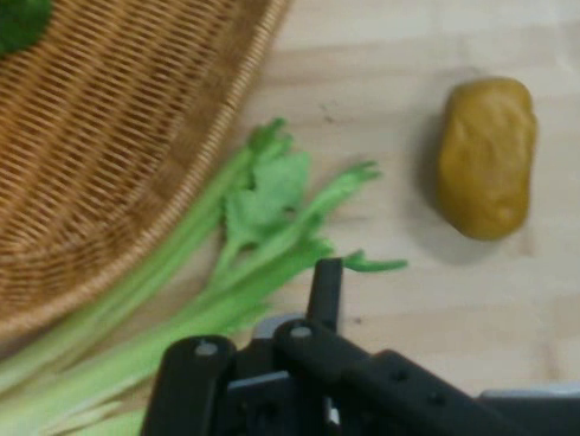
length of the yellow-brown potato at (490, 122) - 8.8 cm
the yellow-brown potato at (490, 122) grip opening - 5.0 cm
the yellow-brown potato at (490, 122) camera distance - 38.3 cm
